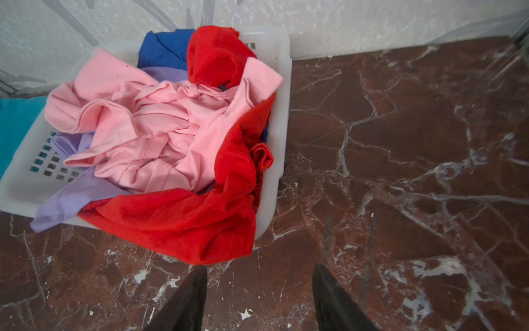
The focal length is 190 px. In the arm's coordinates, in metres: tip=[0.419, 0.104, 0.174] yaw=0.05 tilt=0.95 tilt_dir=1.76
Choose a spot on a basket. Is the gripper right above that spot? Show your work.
Basket: pixel (281, 129)
Spot straight below the gripper: (280, 269)
Offset right in the picture ≈ 0.018 m
Offset up in the picture ≈ 0.119 m
Picture right, in the arm's axes = (cos(yaw), sin(yaw)) = (cos(0.05), sin(0.05)) = (0.999, 0.050)
Picture up, in the arm's axes = (-sin(yaw), cos(yaw)) = (-0.050, 0.999)
Move = offset right × picture right + offset up × picture up = 0.018 × (0.999, 0.050) + 0.119 × (-0.050, 0.999) = (0.012, 0.120) m
Goal = tip + move = (0.419, 0.104) + (0.012, 0.120) = (0.431, 0.224) m
Distance to move = √(0.012² + 0.120²) = 0.121 m
Lined up (within 0.02 m)? 0.121 ≥ 0.02, so no
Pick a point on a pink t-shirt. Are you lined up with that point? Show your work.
Pink t-shirt: pixel (160, 126)
Spot straight below the gripper: (280, 269)
Offset right in the picture ≈ -0.121 m
Offset up in the picture ≈ 0.140 m
Picture right, in the arm's axes = (cos(yaw), sin(yaw)) = (cos(0.05), sin(0.05)) = (0.999, 0.050)
Picture up, in the arm's axes = (-sin(yaw), cos(yaw)) = (-0.050, 0.999)
Move = offset right × picture right + offset up × picture up = -0.121 × (0.999, 0.050) + 0.140 × (-0.050, 0.999) = (-0.128, 0.134) m
Goal = tip + move = (0.419, 0.104) + (-0.128, 0.134) = (0.291, 0.238) m
Distance to move = √((-0.128)² + 0.134²) = 0.185 m
Lined up (within 0.02 m)? 0.185 ≥ 0.02, so no
